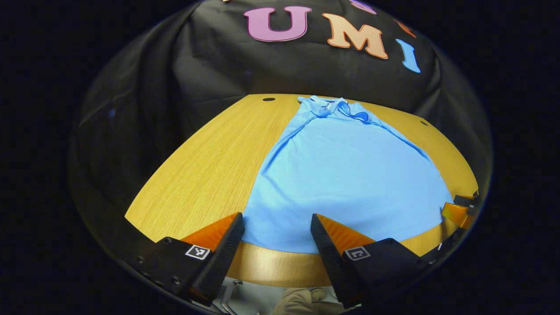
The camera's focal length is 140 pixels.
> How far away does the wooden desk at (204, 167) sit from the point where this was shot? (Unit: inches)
8.2 in
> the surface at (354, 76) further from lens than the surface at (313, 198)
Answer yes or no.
yes
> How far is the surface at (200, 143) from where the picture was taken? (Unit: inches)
10.8 in
